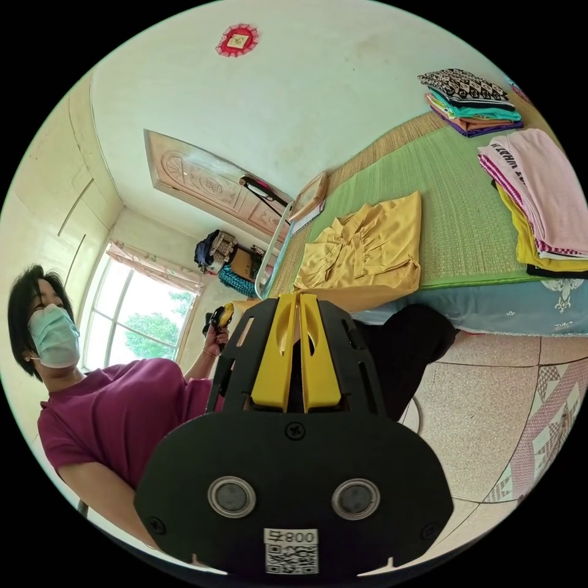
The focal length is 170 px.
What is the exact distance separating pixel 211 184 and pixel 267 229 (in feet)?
3.535

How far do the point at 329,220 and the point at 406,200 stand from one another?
1.803 feet

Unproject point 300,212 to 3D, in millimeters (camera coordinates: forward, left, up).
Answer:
(1292, -28, 676)

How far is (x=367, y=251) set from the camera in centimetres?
63.3

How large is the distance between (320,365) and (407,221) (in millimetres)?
638

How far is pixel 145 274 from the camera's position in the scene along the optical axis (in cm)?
260.6

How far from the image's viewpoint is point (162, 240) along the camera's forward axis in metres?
2.836

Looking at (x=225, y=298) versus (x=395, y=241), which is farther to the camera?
(x=225, y=298)

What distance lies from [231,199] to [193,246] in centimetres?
177.7

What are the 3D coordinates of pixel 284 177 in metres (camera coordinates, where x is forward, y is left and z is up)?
(1.447, 0.122, 1.153)

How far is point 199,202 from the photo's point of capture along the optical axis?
85.46 inches

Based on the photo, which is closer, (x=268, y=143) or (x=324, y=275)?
(x=324, y=275)

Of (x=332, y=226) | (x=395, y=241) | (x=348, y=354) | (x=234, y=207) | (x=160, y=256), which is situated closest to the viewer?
(x=348, y=354)

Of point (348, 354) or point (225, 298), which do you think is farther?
point (225, 298)

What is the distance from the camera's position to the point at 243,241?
9.485 feet

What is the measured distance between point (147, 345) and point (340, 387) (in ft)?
14.208

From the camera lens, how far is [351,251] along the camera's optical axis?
2.352ft

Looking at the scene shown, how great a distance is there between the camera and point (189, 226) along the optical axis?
2.825m

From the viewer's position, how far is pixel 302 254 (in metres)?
1.132

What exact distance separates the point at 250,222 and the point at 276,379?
9.182 ft

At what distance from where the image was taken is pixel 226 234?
105.78 inches

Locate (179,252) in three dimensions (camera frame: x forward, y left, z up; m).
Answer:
(3.039, 2.448, 0.907)

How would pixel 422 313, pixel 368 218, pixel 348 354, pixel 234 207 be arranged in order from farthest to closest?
1. pixel 234 207
2. pixel 368 218
3. pixel 422 313
4. pixel 348 354
